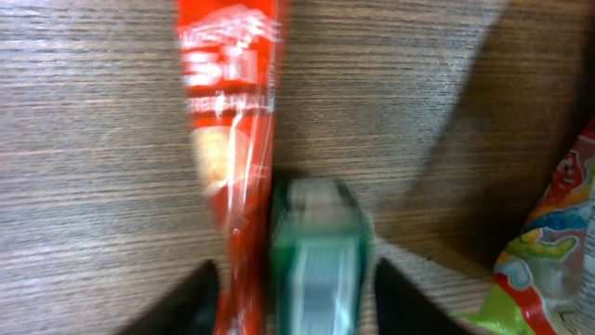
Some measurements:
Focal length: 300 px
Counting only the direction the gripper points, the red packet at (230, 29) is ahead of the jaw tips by 0.8 cm.
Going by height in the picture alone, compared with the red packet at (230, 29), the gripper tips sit lower.
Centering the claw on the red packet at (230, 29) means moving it 1.5 cm left and 7.0 cm up.
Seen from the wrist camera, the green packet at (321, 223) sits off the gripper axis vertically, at 2.0 cm up.
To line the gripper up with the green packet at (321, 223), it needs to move 0.7 cm right.
